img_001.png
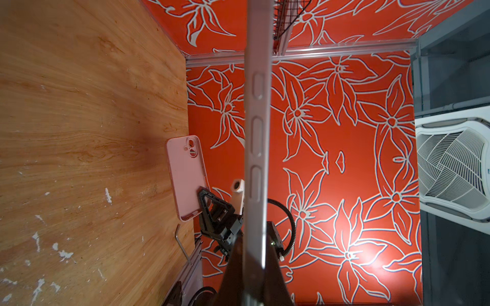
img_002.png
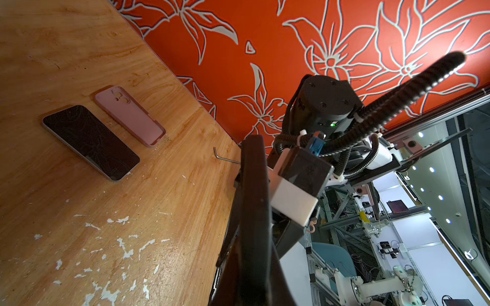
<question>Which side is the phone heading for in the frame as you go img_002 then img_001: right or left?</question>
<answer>right</answer>
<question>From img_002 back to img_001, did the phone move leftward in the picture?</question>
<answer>no</answer>
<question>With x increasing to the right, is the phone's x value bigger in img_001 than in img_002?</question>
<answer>yes</answer>
